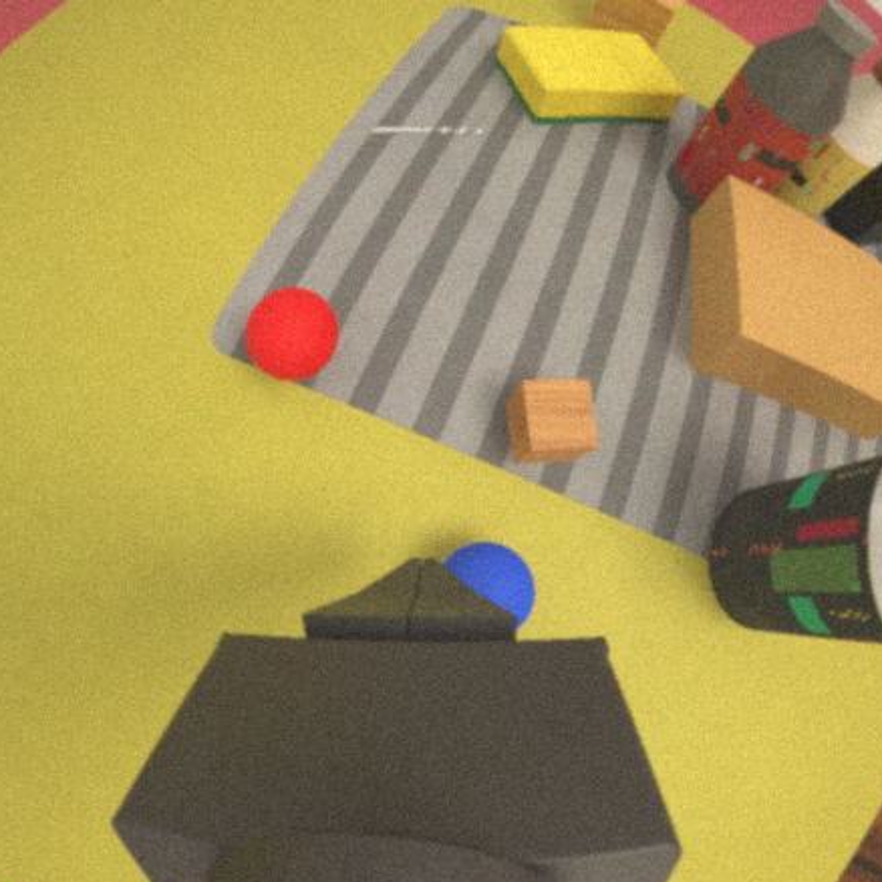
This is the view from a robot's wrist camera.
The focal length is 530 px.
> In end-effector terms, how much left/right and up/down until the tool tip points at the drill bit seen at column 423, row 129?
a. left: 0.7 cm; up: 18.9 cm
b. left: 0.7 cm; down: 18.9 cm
a. left: 0.7 cm; up: 18.9 cm
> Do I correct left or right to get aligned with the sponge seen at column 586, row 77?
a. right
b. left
a. right
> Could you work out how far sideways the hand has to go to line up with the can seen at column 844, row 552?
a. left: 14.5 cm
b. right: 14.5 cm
b. right: 14.5 cm
